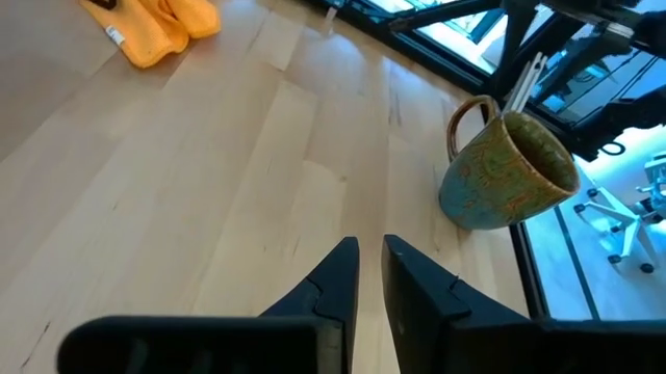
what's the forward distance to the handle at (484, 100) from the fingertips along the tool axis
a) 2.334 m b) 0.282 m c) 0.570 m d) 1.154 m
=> b
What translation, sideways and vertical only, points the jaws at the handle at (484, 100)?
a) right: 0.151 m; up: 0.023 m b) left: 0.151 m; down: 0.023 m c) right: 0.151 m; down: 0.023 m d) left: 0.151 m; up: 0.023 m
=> a
